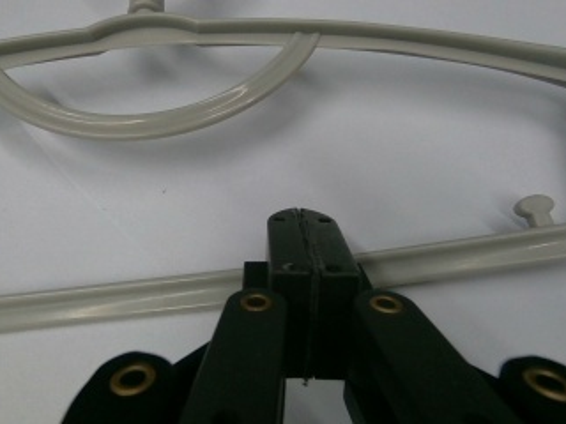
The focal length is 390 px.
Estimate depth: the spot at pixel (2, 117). 14.7 cm
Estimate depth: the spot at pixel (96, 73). 16.0 cm
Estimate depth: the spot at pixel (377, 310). 6.9 cm
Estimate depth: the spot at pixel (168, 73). 16.0 cm
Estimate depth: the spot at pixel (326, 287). 7.5 cm
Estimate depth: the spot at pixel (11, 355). 10.9 cm
